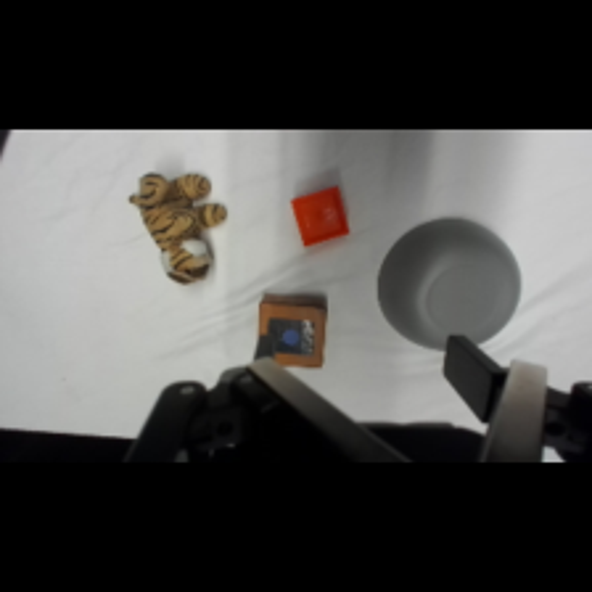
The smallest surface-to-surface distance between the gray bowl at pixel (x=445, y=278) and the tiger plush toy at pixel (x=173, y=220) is 0.212 m.
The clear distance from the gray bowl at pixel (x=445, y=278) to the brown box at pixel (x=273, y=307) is 0.069 m.
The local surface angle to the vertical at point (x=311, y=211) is 87°.
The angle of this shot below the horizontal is 75°.
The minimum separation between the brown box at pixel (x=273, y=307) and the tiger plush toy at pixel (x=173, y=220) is 0.079 m.
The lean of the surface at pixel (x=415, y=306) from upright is 64°.
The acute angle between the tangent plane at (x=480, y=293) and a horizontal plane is 3°.
